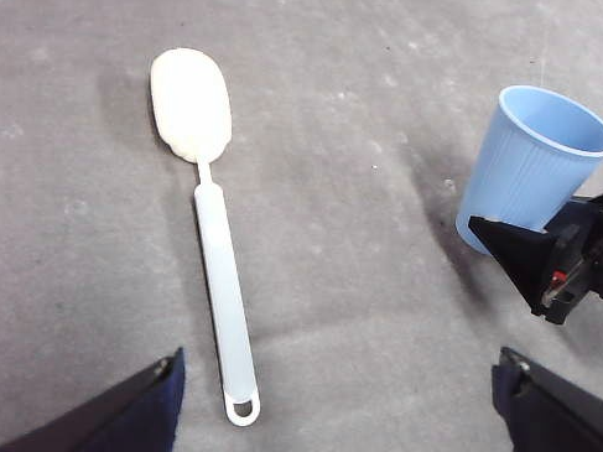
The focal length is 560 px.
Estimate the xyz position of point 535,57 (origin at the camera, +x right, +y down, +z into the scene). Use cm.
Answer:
(30.8, -22.2, 73.6)

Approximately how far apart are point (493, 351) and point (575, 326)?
0.321ft

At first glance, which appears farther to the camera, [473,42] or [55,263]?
[473,42]

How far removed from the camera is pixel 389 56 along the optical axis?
617mm

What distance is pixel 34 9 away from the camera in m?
0.476

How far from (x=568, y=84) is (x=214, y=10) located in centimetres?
46.1

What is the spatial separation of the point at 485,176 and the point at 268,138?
0.186 meters

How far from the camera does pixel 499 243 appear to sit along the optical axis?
0.381 metres

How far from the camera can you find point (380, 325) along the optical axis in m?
0.396

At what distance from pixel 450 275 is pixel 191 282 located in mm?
208

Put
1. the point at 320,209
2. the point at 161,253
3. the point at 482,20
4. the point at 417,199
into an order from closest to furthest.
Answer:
the point at 161,253, the point at 320,209, the point at 417,199, the point at 482,20

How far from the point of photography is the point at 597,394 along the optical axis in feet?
1.387

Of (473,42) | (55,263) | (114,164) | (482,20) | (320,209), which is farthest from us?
(482,20)

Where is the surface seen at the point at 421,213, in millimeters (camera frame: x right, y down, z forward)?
(104, -11, 483)

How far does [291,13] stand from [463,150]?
22.9cm

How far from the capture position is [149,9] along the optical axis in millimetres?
525

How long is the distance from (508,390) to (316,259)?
0.296m

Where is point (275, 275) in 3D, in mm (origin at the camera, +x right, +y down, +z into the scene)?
(-18, 35, 393)

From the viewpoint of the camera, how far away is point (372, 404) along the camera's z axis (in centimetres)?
35.5

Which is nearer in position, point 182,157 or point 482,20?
point 182,157

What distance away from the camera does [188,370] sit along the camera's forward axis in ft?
1.089

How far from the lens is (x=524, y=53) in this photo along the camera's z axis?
732 millimetres

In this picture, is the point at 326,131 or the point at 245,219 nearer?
the point at 245,219
